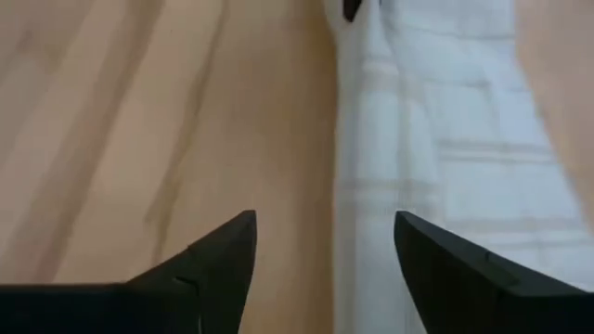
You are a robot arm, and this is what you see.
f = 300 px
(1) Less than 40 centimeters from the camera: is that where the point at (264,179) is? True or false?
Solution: True.
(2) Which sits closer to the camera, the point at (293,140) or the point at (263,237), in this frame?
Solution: The point at (263,237).
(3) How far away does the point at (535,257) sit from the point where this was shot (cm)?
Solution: 21.3 centimeters.
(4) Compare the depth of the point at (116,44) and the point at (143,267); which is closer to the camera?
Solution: The point at (143,267).
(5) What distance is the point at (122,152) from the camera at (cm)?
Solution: 18.3 centimeters.
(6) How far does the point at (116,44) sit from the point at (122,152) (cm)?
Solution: 8.5 centimeters.
